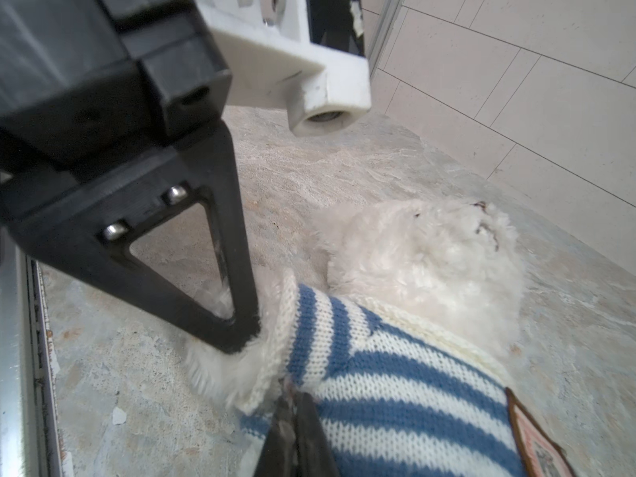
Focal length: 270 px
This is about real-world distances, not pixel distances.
Pixel (27, 172) is how far from pixel (360, 21)? Tell me briefly.
Answer: About 12.8 cm.
Pixel (562, 71) is how far from pixel (560, 214)? Tell me briefly.
Answer: About 22.9 cm.
Pixel (482, 99) is how far from pixel (287, 398)? Tell me briefly.
Answer: About 70.8 cm.
Can you tell how far pixel (27, 172) is from the camera? Tell me briefly.
Answer: Roughly 6.4 cm from the viewpoint.
Am I right that pixel (562, 71) is closer to the camera than pixel (287, 398), or not? True or false?
Answer: false
